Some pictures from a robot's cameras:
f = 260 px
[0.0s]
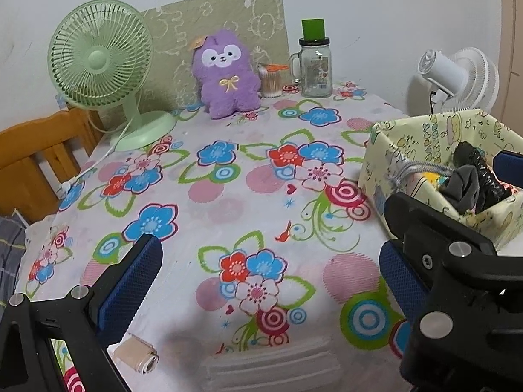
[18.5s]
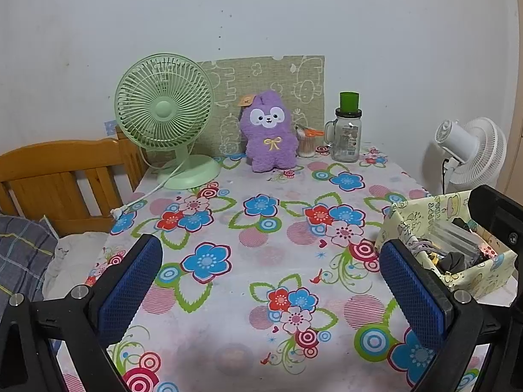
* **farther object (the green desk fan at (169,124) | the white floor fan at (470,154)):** The white floor fan
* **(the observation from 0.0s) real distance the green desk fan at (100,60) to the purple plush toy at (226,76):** 0.28 m
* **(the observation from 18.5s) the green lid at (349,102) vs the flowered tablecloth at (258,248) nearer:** The flowered tablecloth
